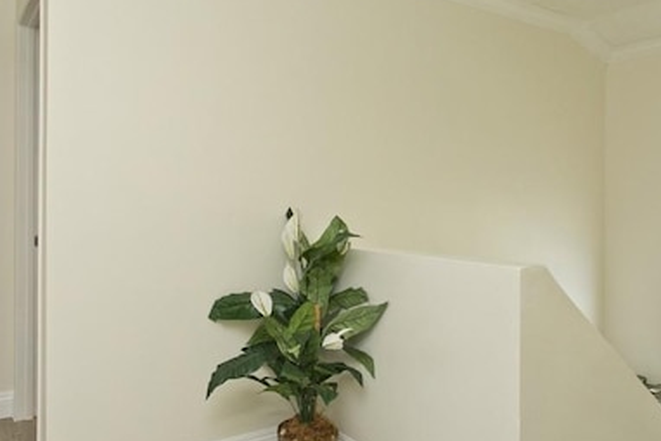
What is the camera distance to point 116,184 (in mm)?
1976

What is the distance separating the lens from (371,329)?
7.47ft

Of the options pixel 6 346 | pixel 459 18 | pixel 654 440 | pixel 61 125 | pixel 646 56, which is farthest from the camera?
pixel 646 56

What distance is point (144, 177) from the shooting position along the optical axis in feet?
6.71

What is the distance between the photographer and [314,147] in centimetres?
255

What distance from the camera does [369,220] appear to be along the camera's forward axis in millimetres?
2786

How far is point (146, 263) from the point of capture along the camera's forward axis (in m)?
2.06

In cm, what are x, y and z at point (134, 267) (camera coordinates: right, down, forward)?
(-76, 18, 203)

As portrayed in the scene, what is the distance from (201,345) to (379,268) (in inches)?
30.9

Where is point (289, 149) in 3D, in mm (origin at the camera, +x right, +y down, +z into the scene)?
(-192, -320, 2465)

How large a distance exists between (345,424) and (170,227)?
44.7 inches

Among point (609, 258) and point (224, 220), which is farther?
point (609, 258)

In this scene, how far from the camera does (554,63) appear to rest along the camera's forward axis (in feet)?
12.4

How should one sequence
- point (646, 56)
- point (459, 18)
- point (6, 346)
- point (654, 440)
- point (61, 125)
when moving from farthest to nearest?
point (646, 56), point (459, 18), point (6, 346), point (654, 440), point (61, 125)

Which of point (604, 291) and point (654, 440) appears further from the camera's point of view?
point (604, 291)

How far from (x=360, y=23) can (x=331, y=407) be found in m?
1.82

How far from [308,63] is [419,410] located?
1544mm

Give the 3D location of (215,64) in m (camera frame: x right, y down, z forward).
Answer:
(-0.48, -0.65, 2.22)

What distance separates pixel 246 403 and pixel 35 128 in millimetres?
1723

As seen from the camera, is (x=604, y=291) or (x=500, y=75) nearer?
(x=500, y=75)

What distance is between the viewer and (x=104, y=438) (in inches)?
77.9

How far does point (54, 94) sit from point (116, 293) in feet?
2.50

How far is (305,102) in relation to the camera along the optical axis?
2518 millimetres
